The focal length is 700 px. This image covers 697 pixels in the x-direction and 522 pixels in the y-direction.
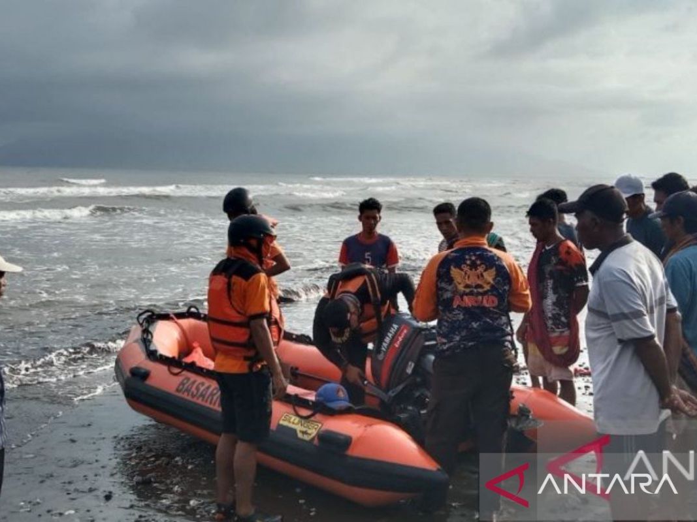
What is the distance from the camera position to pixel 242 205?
4723 millimetres

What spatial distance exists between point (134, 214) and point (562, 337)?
25105 millimetres

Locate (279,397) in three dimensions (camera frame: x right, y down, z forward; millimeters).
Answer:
(-392, 778, 4001)

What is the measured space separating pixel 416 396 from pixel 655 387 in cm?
203

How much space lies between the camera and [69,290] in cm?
1215

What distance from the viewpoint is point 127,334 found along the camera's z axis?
9.16 m

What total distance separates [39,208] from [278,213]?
32.7 ft

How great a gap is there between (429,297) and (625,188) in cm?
218

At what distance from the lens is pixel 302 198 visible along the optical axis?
42144mm

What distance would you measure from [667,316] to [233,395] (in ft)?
7.56

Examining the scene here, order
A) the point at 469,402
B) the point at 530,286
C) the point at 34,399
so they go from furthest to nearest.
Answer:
the point at 34,399
the point at 530,286
the point at 469,402

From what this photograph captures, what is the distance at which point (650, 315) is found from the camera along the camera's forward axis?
2822 millimetres

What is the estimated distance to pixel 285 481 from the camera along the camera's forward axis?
4656 mm

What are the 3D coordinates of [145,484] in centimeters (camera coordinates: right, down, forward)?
(-135, 149, 469)

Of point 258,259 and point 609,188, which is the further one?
point 258,259

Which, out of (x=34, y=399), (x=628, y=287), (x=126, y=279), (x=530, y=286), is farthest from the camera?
(x=126, y=279)

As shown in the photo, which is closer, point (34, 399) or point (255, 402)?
point (255, 402)

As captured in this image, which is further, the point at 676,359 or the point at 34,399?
the point at 34,399

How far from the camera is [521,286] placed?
377 cm

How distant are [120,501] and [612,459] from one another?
121 inches

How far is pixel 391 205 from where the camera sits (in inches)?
1421

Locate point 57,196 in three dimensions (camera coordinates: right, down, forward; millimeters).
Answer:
(-14947, -3302, 36125)

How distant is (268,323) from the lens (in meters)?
3.95
